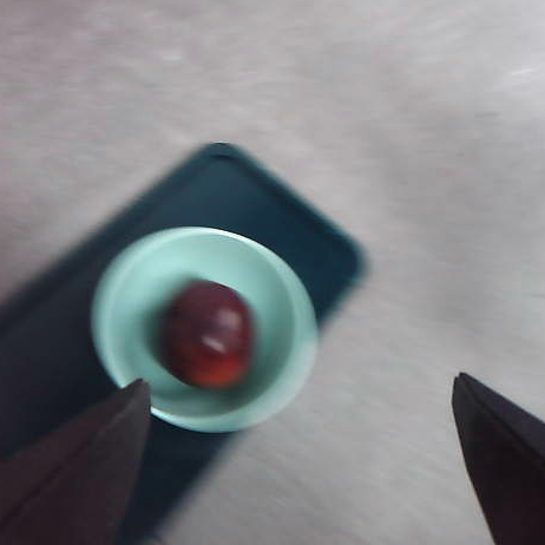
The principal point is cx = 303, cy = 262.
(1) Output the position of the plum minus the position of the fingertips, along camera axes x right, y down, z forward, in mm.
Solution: (-57, 6, 185)
